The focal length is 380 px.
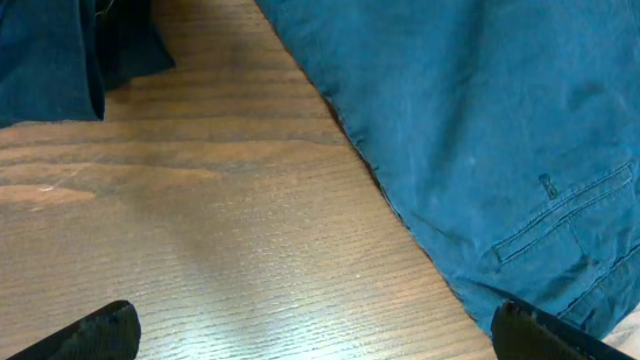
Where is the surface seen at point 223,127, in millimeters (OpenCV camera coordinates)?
(-62, -34, 243)

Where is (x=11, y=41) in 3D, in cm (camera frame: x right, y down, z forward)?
(-12.7, -5.7, 15.5)

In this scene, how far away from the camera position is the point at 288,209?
247 mm

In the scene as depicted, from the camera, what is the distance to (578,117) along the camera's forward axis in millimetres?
307

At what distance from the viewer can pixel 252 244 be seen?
0.786ft

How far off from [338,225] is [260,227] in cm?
5.2

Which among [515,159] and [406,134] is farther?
[515,159]

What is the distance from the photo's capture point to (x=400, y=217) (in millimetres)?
263

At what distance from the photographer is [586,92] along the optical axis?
311 millimetres

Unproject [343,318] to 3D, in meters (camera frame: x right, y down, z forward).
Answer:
(0.015, 0.091, 0.248)

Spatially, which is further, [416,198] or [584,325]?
[584,325]

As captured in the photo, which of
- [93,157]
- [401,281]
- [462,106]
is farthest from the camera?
[462,106]

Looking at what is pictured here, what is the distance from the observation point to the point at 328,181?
0.255 meters

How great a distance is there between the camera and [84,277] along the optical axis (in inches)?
8.47

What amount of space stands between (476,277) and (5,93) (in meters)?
0.288

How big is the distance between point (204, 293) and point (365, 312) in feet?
0.345

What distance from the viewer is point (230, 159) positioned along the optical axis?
0.242 metres

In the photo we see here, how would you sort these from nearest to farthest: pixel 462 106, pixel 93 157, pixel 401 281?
1. pixel 93 157
2. pixel 401 281
3. pixel 462 106

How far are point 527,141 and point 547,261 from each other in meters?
0.093

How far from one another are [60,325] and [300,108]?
0.630 feet

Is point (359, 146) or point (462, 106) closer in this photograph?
point (359, 146)

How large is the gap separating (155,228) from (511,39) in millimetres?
296

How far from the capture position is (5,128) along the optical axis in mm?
214
